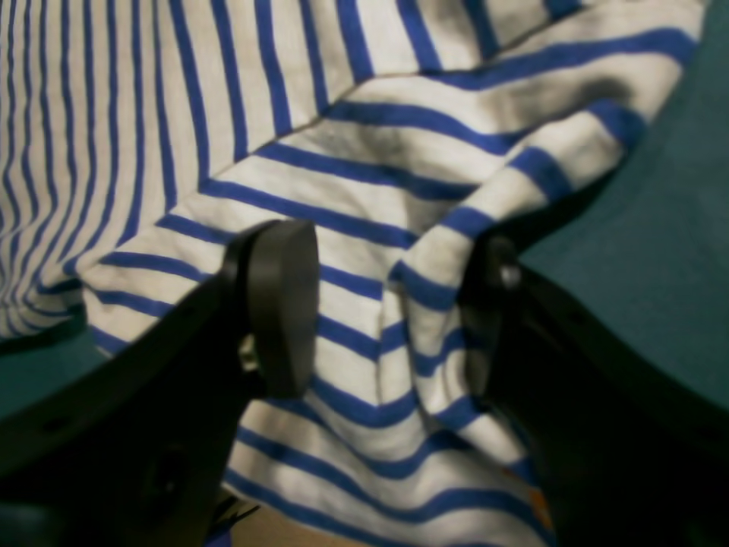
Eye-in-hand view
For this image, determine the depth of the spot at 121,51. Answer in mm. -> Roughly 165 mm.
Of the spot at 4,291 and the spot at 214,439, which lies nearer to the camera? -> The spot at 214,439.
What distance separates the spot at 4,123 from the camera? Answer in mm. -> Roughly 196 mm.
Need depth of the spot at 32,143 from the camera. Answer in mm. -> Roughly 189 mm.
